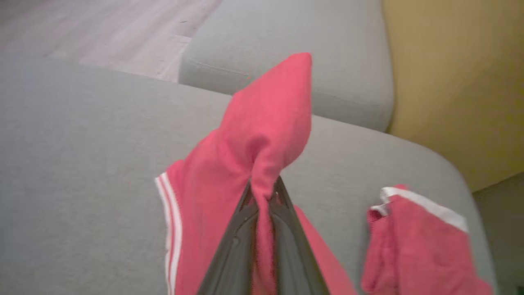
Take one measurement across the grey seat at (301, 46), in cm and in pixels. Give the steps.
Physical size: about 52.7 cm
Endpoints: (204, 23), (390, 68)
Apparent size = sqrt((390 - 204)^2 + (68 - 23)^2) = 191 px
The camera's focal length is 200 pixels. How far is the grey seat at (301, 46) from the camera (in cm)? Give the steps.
Distance = focal length * physical size / apparent size = 200 * 52.7 / 191 = 55.2 cm
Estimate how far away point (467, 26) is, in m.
0.338
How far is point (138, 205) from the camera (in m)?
0.249
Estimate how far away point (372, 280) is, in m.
0.211
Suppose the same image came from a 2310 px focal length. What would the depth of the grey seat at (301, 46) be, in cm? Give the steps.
Distance = focal length * physical size / apparent size = 2310 * 52.7 / 191 = 637.4 cm
